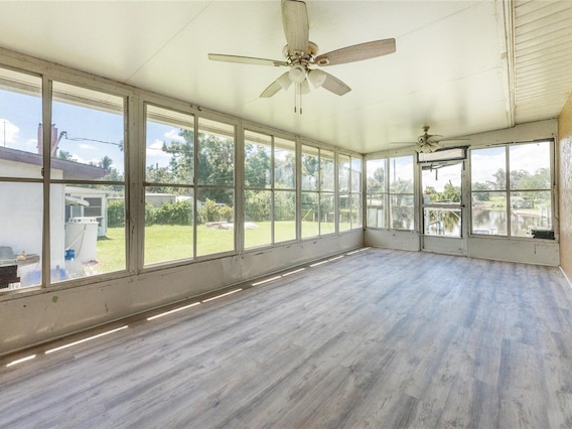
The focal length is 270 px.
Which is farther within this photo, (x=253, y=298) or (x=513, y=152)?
(x=513, y=152)

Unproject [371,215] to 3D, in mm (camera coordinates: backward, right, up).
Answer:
(-8697, 2748, -17)

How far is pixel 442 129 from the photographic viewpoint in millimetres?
6004

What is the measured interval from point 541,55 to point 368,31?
2.37 meters

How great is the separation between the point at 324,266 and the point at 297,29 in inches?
190

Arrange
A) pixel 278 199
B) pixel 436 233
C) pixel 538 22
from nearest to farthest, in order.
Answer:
pixel 538 22, pixel 278 199, pixel 436 233

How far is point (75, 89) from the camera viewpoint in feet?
10.3

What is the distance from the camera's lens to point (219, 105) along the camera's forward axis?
4.26 meters

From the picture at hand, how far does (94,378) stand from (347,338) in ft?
7.55

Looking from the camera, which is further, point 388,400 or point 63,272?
point 63,272

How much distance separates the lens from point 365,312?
11.4 feet

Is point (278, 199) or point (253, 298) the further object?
point (278, 199)

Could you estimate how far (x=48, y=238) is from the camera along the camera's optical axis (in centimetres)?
294

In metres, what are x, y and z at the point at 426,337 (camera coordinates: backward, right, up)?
(-2.81, 1.47, -1.29)

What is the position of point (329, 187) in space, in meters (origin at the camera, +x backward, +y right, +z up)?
(-7.40, 1.20, 0.73)

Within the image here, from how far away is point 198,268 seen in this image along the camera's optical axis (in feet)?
13.9

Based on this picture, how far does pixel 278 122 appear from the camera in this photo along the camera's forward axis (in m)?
5.26

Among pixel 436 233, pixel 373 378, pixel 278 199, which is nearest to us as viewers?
pixel 373 378

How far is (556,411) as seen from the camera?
1793mm

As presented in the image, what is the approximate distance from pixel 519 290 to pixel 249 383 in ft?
14.9

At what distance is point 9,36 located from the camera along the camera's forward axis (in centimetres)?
246

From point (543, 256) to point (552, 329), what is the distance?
399 cm

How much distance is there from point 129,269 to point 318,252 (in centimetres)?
436
